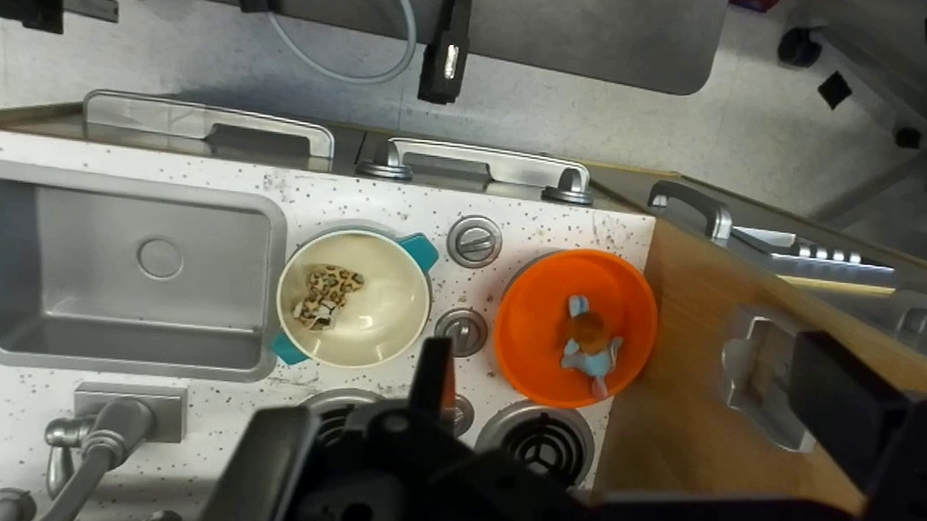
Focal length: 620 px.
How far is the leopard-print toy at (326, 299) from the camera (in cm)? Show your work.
Real span ≈ 6.0 cm
Endpoints: (315, 330), (339, 268)
Span in pixels = √((339 - 315)² + (330 - 268)²) = 66 px
Distance from the camera = focal length × real span / span in pixels = 620 × 6.0 / 66 = 56.4 cm
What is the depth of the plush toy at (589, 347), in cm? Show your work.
Real span ≈ 5.1 cm
Endpoints: (565, 345), (617, 350)
Span in pixels = √((617 - 565)² + (350 - 345)²) = 52 px
Distance from the camera = focal length × real span / span in pixels = 620 × 5.1 / 52 = 60.8 cm
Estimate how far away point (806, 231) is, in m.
0.643
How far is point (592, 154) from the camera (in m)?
1.150
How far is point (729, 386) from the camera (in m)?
0.446
